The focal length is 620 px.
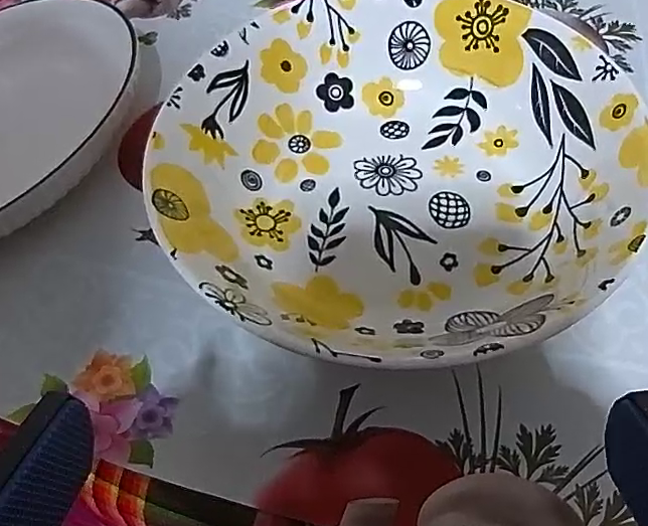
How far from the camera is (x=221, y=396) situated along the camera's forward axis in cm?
20.5

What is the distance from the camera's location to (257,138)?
247mm

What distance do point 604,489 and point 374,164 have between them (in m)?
0.150

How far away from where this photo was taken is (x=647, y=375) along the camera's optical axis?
0.192m

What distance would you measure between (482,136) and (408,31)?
0.056 meters

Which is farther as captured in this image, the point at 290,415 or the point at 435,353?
the point at 290,415

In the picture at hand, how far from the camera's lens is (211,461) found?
0.191 m

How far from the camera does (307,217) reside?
0.235 m

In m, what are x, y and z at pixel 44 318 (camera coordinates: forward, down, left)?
(0.229, 0.023, 0.111)

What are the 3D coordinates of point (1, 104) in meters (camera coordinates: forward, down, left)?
(0.298, -0.084, 0.177)

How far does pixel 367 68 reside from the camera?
260 mm

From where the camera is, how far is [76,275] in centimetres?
24.0

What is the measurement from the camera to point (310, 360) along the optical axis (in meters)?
0.211

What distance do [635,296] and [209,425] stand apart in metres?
0.159

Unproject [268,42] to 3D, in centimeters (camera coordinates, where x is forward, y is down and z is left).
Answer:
(24.3, -9.0, 2.4)

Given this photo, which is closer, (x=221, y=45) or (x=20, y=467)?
(x=20, y=467)

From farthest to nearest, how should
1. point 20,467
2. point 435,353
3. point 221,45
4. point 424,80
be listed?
1. point 424,80
2. point 221,45
3. point 435,353
4. point 20,467

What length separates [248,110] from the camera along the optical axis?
24.3cm

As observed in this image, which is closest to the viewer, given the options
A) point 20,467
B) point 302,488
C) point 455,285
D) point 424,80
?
point 20,467

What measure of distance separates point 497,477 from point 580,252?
0.255ft

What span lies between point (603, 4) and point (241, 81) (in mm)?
221

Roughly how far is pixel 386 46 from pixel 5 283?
0.195m
